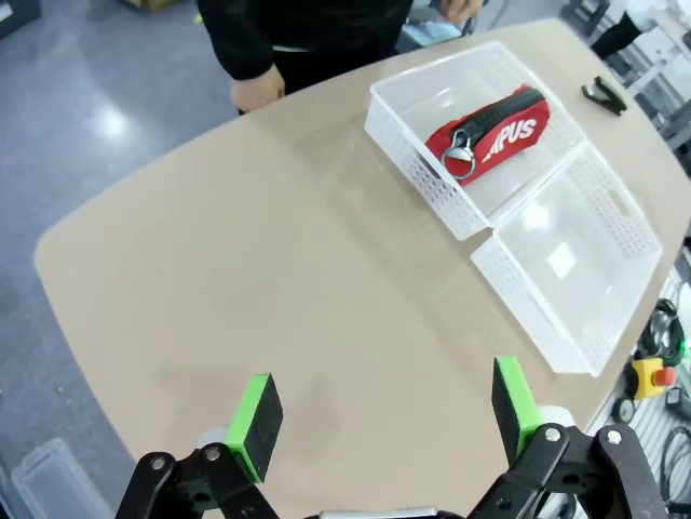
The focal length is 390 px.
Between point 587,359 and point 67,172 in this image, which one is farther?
point 67,172

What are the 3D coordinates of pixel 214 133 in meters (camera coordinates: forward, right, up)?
(0.443, -0.162, 0.161)

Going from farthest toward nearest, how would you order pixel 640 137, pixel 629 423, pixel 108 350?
pixel 640 137 > pixel 629 423 > pixel 108 350

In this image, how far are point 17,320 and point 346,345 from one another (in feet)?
4.470

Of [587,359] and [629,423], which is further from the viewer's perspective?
[629,423]

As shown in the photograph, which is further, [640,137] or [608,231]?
[640,137]

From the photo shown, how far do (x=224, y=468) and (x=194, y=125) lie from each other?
161.9cm

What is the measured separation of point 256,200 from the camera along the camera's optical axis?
428mm

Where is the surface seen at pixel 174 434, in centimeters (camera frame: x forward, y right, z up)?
(33.2, -16.8, -16.4)

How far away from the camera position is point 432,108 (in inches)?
20.76

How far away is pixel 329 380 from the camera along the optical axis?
386 millimetres

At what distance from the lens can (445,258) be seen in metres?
0.460

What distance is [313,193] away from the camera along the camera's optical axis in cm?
44.7

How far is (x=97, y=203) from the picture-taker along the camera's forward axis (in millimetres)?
382

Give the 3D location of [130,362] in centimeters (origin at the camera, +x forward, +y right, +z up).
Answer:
(34.3, -21.7, -9.8)

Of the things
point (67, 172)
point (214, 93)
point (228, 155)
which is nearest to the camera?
point (228, 155)

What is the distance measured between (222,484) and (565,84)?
863 millimetres

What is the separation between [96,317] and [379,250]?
12.60 inches

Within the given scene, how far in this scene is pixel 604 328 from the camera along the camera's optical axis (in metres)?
0.441

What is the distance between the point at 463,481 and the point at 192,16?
7.264 ft

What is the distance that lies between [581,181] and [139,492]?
66.0cm

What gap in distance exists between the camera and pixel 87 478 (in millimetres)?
945

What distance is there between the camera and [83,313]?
344 millimetres
